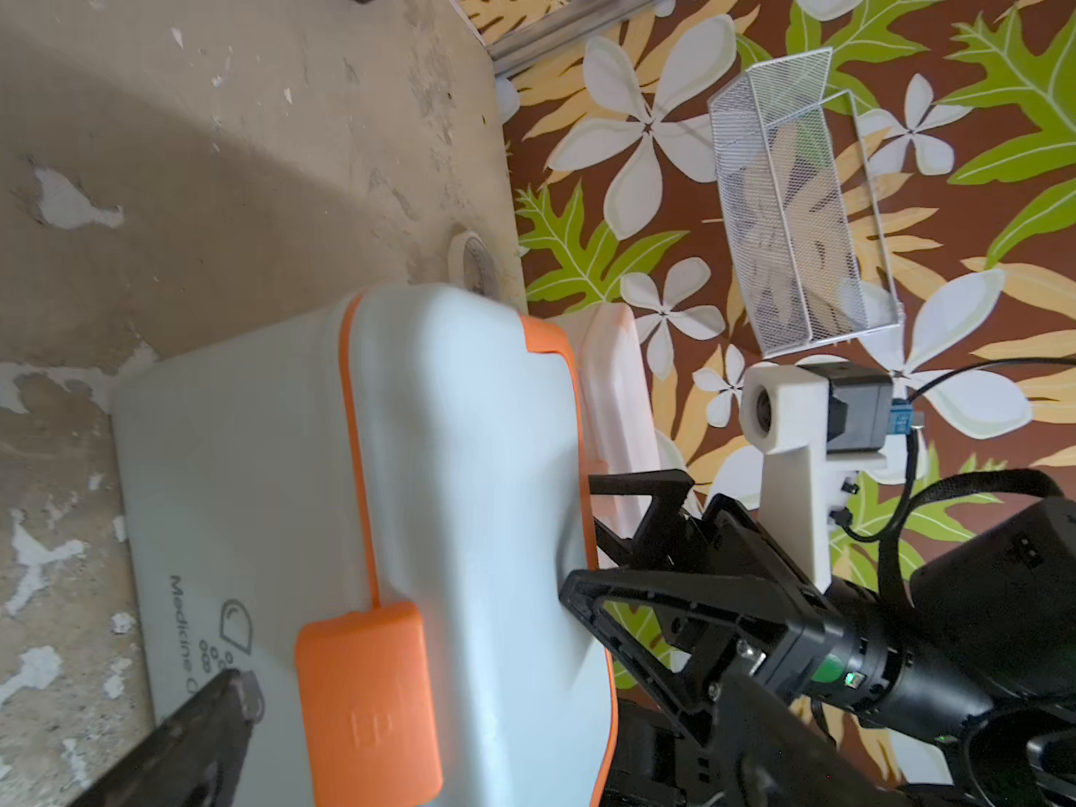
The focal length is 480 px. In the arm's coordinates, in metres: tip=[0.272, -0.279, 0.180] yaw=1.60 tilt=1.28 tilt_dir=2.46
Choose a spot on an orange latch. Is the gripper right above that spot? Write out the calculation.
Orange latch: pixel (368, 716)
Spot straight below the gripper: (20, 664)
Gap right in the image: about 0.015 m
Gap up in the image: about -0.008 m
Image right, in the arm's axes = (cos(yaw), sin(yaw)) = (cos(1.60), sin(1.60)) = (-0.029, 1.000)
Image up, in the arm's axes = (-sin(yaw), cos(yaw)) = (-1.000, -0.029)
Move = gap right * image right + gap up * image up = 0.015 * (-0.029, 1.000) + (-0.008) * (-1.000, -0.029) = (0.008, 0.015) m
Target = tip + move = (0.272, -0.279) + (0.008, 0.015) = (0.280, -0.264) m
Length of the move = sqrt(0.008^2 + 0.015^2) = 0.017 m
Lined up (within 0.02 m)? 0.017 < 0.02, so yes
